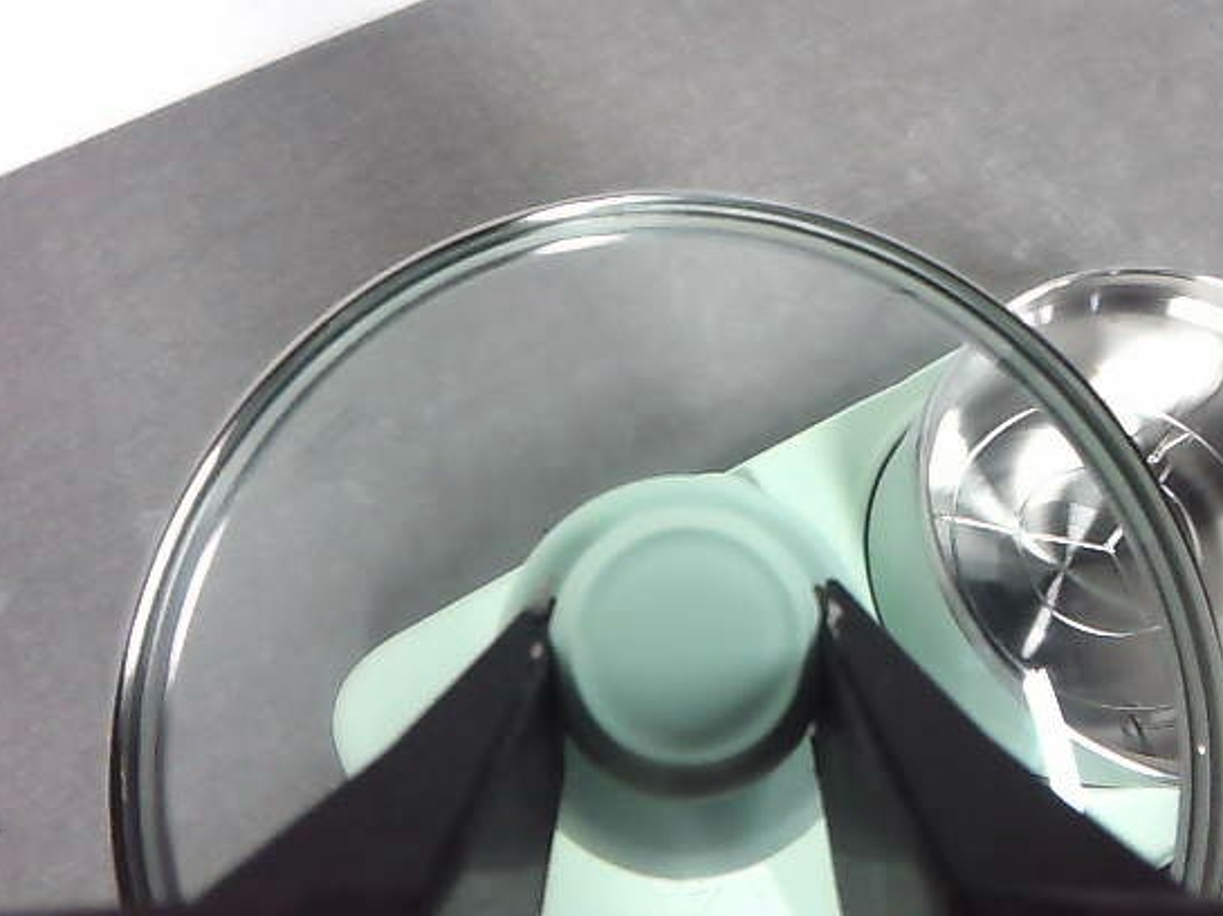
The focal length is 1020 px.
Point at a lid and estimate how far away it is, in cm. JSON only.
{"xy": [573, 353], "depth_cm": 46.3}
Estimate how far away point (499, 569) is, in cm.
42.7
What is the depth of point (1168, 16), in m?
0.55
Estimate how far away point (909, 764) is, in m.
0.08
